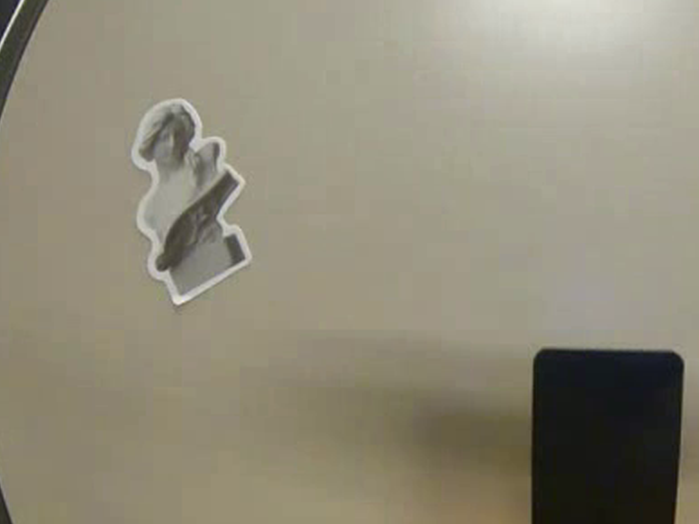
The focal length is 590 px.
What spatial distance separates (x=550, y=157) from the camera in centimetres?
13.7

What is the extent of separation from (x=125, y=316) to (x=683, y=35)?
18.3 centimetres

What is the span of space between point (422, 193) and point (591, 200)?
0.043 m

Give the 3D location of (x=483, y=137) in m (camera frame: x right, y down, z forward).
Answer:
(0.033, -0.036, 0.142)

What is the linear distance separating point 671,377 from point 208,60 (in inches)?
6.22

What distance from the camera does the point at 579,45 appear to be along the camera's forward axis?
138mm

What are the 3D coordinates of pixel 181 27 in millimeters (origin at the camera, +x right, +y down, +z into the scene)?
(-63, -82, 169)

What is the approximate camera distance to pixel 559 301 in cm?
13.4

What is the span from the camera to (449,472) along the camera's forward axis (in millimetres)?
138

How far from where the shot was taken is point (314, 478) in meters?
0.147

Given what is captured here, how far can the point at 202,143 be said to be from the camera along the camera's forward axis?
0.161m

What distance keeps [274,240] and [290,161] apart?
2.4 centimetres

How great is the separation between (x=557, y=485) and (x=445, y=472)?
0.146ft

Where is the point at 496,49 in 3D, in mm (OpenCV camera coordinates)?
(35, -65, 143)

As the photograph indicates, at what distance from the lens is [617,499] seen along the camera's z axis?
93mm

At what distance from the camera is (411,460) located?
0.141 metres

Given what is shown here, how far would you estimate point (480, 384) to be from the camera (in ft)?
0.451

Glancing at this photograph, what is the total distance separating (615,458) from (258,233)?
0.107 meters
